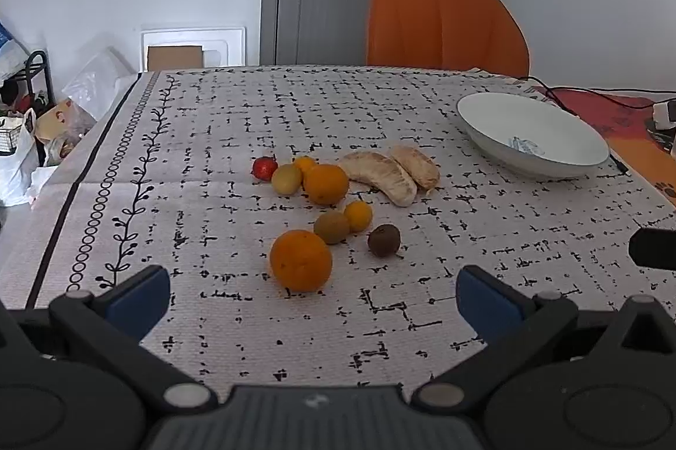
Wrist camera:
The large orange has a width of 42 millimetres.
In the depth comparison of the patterned tablecloth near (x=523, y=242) and the large orange, the closer one is the large orange.
